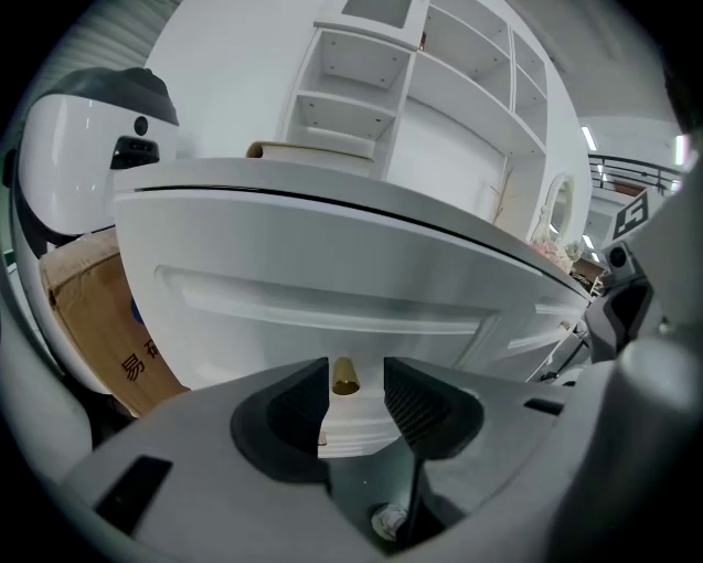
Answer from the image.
**Question:** Which is the far one, the surface at (428, 251) or the surface at (443, 343)?
**Answer:** surface at (443, 343)

**Question:** If you measured straight from the surface at (490, 284) to the surface at (443, 343) with a ruler, what would you get? I need it in cm. Digits only.
**Answer:** 6.5

**Question:** Estimate how far from the lens the surface at (490, 284) is. I need it in cm. Digits only.
**Answer:** 11.0

**Question:** Is it more than 4.1 cm from the camera to the surface at (311, 177)? Return a boolean.
**Answer:** true

**Question:** Report the depth value at the surface at (353, 296). I need it in cm. Digits only.
**Answer:** 10.2

**Question:** Please determine how far apart the surface at (398, 353) and the surface at (234, 360) are. I need it in cm. Digits only.
**Answer:** 14.4

